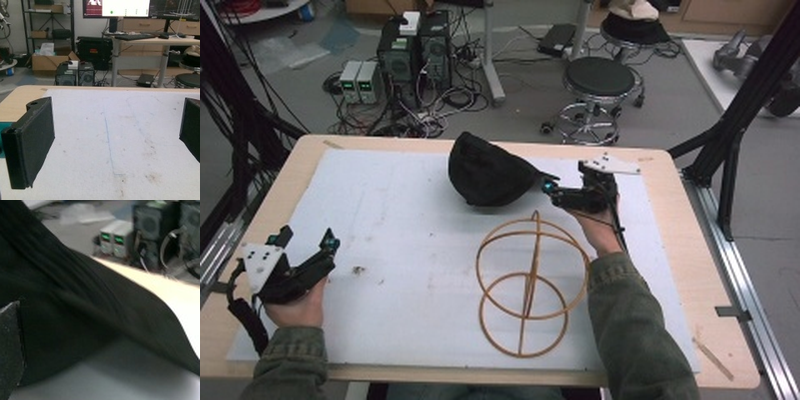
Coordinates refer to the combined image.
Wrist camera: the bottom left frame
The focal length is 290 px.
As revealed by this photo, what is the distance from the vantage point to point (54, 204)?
110.09 inches

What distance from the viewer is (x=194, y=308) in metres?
0.301

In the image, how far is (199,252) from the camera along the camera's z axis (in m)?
1.662

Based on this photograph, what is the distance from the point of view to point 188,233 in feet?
5.302

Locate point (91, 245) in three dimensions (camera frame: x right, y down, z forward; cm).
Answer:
(-5.1, -37.3, 199.6)

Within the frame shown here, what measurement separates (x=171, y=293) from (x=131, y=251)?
1.372 meters

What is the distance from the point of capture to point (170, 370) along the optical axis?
9.23 inches

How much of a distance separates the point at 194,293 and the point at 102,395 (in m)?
0.180

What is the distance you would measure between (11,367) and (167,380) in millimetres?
165

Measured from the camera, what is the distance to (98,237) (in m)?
1.927

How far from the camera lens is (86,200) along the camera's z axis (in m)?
2.829

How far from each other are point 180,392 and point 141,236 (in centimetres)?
143.8

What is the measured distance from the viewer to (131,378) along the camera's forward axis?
0.760 ft

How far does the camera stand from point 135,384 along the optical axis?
0.743ft

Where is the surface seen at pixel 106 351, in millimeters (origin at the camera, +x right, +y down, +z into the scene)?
(6, 46, 259)

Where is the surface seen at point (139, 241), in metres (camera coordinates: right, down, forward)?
(0.225, -0.326, 1.605)

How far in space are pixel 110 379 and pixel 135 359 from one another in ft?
0.098

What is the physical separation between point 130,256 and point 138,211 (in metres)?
0.324
